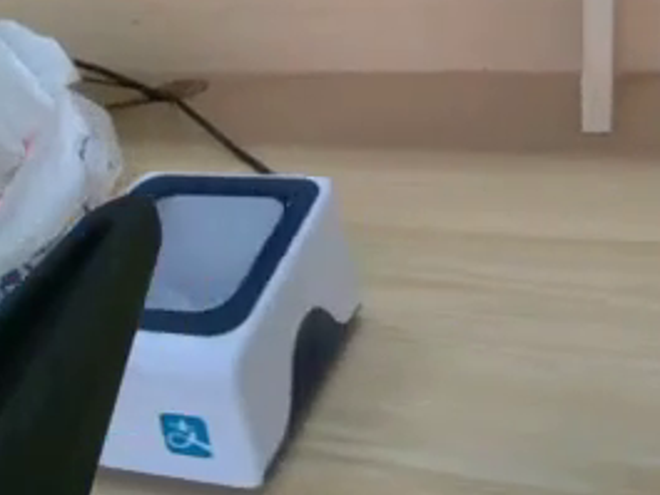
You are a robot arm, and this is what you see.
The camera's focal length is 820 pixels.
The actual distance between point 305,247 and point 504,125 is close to 10 in.
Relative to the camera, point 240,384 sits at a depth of 11 in.
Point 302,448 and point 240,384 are 2 in apart.
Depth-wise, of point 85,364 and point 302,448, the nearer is point 85,364.
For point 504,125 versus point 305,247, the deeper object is point 504,125.
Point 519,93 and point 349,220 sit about 7 in from each other.
